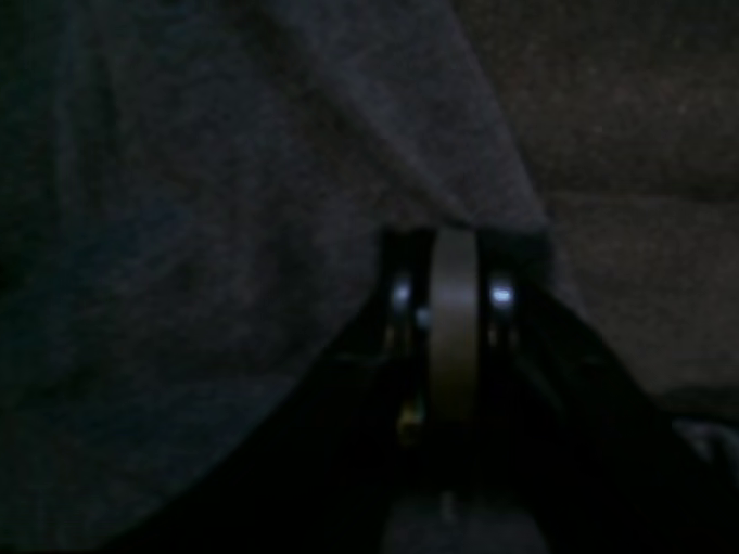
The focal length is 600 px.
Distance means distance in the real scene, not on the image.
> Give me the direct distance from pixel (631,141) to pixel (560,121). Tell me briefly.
Somewhere around 1.5 cm.
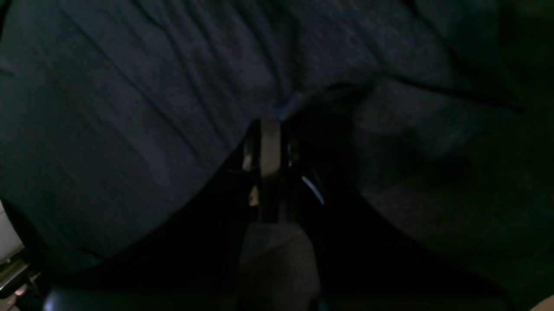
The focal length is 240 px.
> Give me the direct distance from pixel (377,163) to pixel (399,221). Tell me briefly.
Somewhere around 4.0 cm.
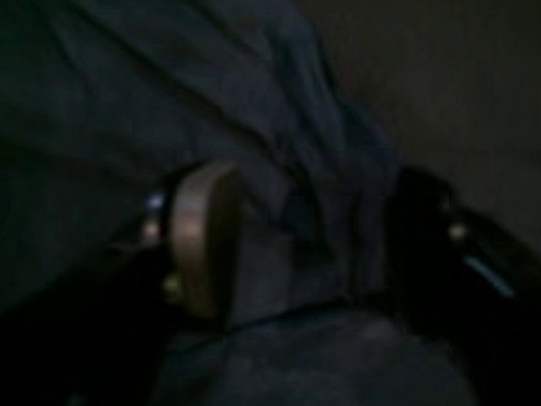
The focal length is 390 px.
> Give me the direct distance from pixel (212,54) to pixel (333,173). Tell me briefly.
Somewhere around 8.0 cm.
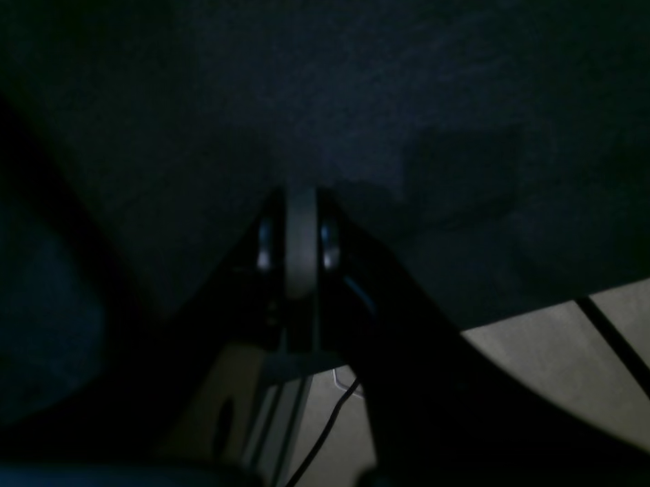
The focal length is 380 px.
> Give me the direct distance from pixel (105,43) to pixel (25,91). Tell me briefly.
Somewhere around 4.6 cm.
